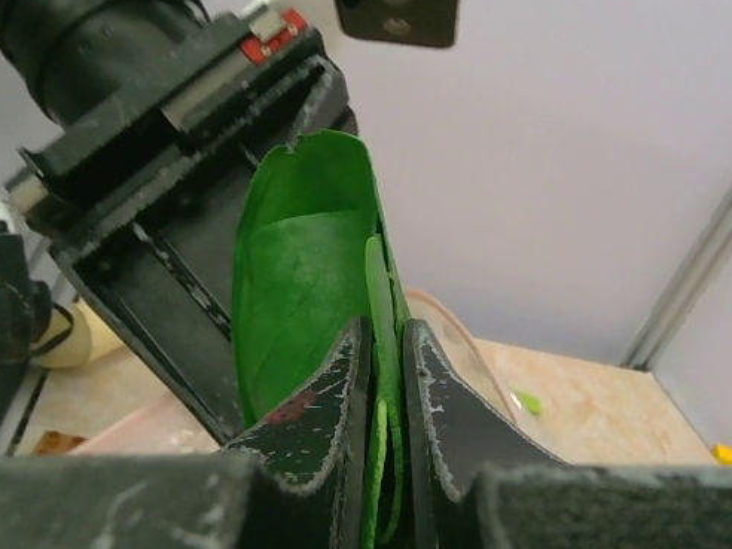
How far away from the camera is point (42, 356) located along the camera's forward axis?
1.635 ft

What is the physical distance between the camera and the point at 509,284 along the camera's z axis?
81.9cm

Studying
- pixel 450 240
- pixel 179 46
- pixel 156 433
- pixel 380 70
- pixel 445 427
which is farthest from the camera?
pixel 450 240

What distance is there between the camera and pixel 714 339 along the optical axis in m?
0.798

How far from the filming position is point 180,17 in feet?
0.680

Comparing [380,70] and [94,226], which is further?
[380,70]

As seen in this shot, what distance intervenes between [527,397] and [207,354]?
544 mm

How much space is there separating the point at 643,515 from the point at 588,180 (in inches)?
30.45

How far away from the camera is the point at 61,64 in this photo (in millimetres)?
199

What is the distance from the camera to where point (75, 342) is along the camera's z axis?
50.2 cm

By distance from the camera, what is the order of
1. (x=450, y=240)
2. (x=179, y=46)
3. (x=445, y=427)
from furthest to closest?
(x=450, y=240)
(x=179, y=46)
(x=445, y=427)

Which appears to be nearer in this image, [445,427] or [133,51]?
[445,427]

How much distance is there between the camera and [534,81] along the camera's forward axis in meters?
0.676

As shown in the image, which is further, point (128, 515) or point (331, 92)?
point (331, 92)

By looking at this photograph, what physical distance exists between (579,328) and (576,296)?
0.054 meters

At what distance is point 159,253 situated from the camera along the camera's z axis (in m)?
0.191

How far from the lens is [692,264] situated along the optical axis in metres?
0.829

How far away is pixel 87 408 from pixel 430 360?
0.445 metres

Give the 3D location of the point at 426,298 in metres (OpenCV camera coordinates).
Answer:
(0.076, 0.029, 0.794)

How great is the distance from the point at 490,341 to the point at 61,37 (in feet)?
2.395

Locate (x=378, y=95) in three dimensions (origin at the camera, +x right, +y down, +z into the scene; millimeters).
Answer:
(14, -186, 664)

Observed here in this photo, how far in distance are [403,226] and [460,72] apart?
18.8 centimetres

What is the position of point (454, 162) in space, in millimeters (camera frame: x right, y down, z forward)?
(101, -126, 716)
